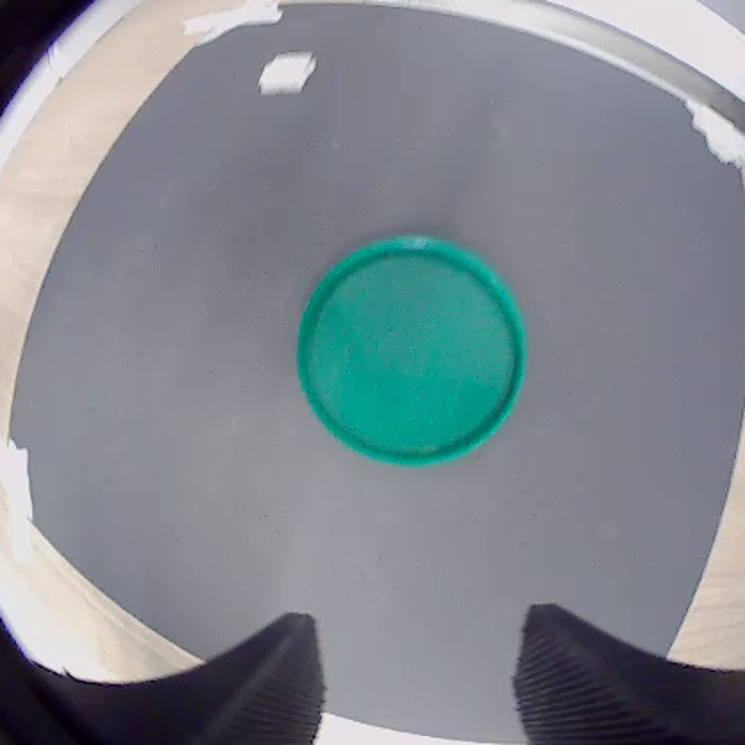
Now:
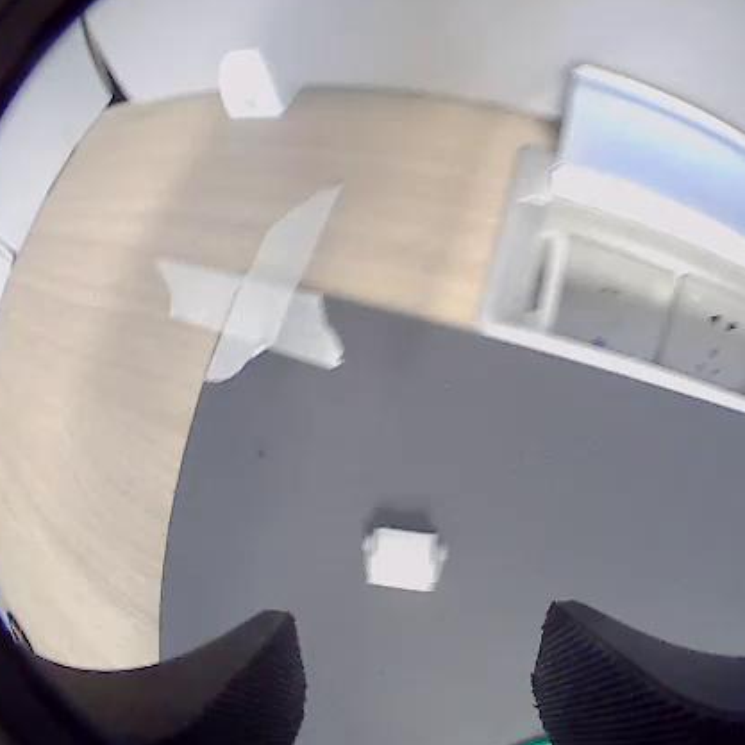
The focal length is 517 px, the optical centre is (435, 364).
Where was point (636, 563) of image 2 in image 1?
[469, 85]
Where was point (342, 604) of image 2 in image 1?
[232, 112]
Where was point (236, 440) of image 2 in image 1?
[203, 58]
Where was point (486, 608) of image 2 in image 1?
[339, 99]
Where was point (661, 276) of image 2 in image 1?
hidden
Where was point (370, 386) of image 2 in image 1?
[294, 23]
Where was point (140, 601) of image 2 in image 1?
[74, 188]
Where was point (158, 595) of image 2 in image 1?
[93, 171]
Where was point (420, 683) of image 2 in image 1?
[270, 160]
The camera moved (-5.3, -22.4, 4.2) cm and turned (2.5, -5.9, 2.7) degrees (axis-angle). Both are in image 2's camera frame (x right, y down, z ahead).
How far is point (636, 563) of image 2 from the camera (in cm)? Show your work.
Match in image 1: (469, 85)
Lens distortion: too large to triangulate
Estimated depth ≈ 18.5 cm
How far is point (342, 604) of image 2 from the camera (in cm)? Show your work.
Match in image 1: (232, 112)
Lens distortion: too large to triangulate
Estimated depth ≈ 18.8 cm
